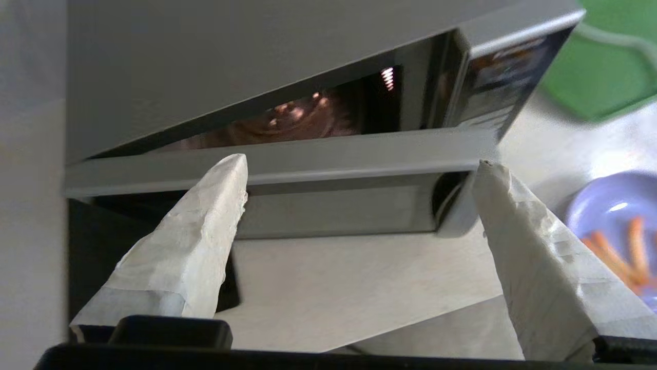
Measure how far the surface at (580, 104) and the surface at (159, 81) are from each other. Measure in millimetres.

That's roughly 593mm.

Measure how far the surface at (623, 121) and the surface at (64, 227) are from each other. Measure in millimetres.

That's roughly 948mm.

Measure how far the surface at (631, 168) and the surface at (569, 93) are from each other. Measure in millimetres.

That's roughly 143mm.

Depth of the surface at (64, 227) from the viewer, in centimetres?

Looks like 59.4cm.

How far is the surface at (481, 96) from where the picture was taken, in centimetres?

The camera is 33.6cm from the surface at (481, 96).

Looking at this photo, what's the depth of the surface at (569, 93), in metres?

Somewhere near 0.524m.

